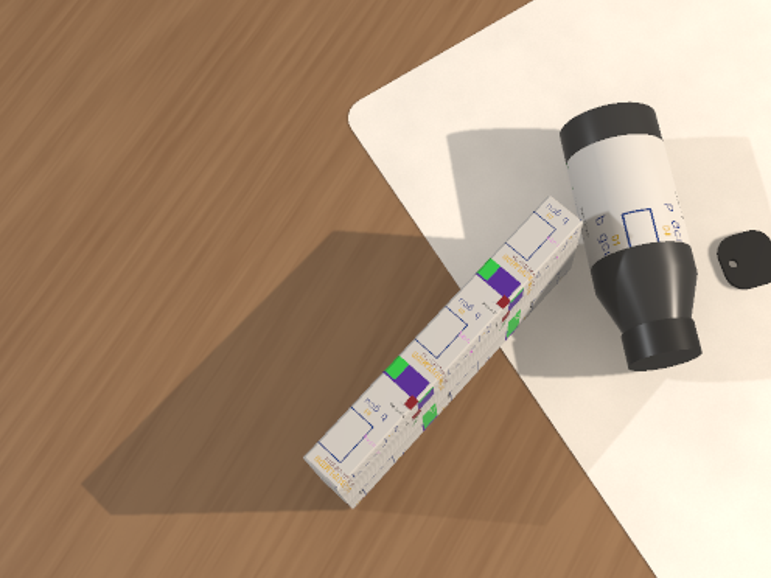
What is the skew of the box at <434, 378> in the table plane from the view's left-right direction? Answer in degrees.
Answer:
Approximately 47°
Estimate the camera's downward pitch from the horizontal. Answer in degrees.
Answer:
Approximately 72°
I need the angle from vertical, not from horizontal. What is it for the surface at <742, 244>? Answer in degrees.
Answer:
Approximately 90°
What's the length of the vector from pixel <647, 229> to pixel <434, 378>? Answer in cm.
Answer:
Approximately 10.6 cm
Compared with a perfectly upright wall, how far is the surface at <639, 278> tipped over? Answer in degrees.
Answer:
Approximately 63°
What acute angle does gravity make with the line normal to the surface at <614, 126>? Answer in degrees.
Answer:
Approximately 5°
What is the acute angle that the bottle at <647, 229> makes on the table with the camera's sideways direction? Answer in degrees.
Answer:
Approximately 81°
